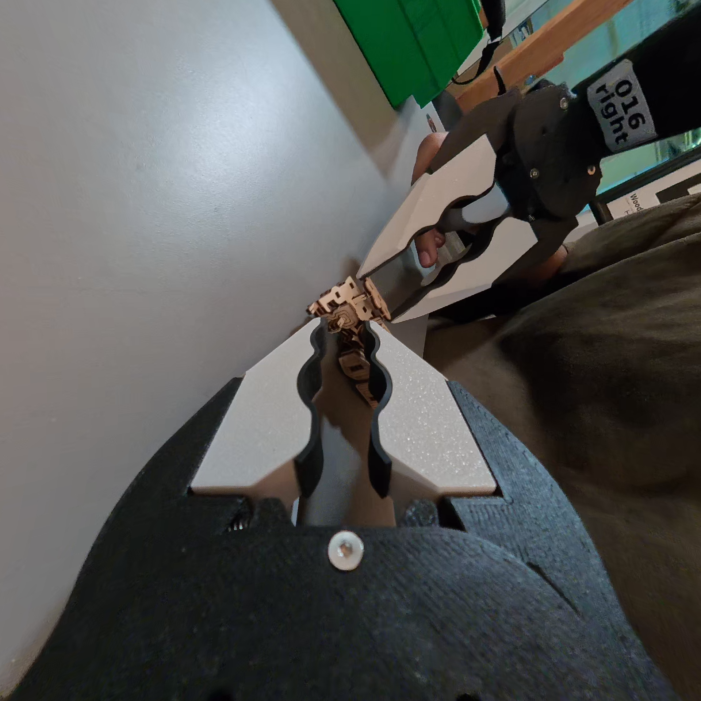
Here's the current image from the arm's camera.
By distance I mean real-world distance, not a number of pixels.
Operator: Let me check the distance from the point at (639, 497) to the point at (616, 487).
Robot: Around 0.010 meters.
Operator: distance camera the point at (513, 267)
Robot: Maybe 0.177 meters.
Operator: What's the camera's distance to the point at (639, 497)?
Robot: Around 0.170 meters.
